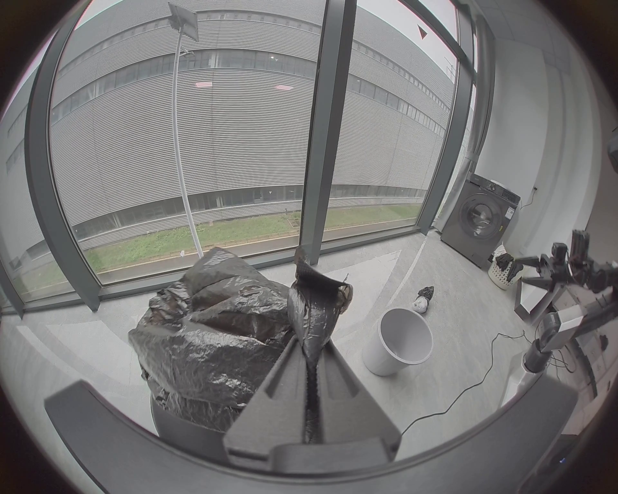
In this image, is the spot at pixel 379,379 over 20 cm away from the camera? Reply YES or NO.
YES

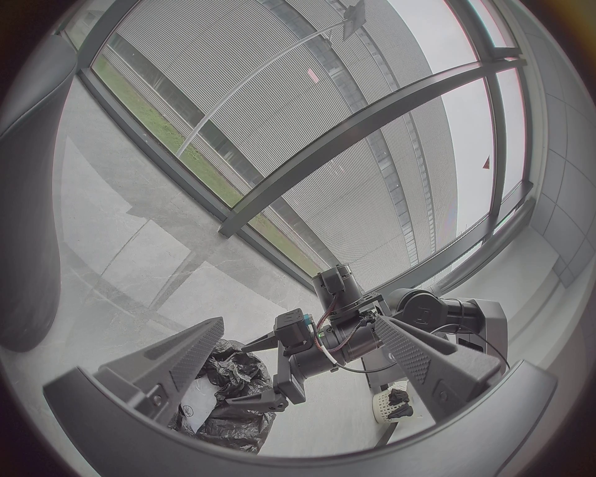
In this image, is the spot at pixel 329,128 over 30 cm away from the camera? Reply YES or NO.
YES

